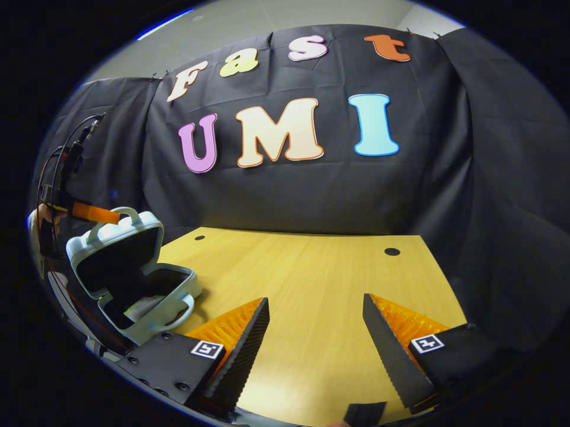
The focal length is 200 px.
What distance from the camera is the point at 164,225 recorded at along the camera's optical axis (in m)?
1.045

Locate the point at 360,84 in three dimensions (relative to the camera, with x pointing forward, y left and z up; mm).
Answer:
(552, -274, 605)

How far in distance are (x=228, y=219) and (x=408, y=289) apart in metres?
0.825

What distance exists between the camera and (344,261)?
0.557 m

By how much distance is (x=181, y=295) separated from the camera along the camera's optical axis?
1.228ft

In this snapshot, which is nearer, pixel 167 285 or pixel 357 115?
pixel 167 285

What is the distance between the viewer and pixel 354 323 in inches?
12.33

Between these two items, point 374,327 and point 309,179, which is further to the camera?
point 309,179

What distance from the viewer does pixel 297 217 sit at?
2.604ft

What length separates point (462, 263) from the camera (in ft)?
1.889

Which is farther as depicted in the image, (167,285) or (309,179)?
(309,179)

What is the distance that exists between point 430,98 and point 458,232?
27.67 inches

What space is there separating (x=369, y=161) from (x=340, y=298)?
1.766ft

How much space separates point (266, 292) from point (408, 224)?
2.045 ft

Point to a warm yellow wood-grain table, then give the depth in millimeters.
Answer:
[313, 278], 500 millimeters

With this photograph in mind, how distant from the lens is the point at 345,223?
28.84 inches

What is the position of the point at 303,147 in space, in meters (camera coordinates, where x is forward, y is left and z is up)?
(0.692, -0.066, 0.292)

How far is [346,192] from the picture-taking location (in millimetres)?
689
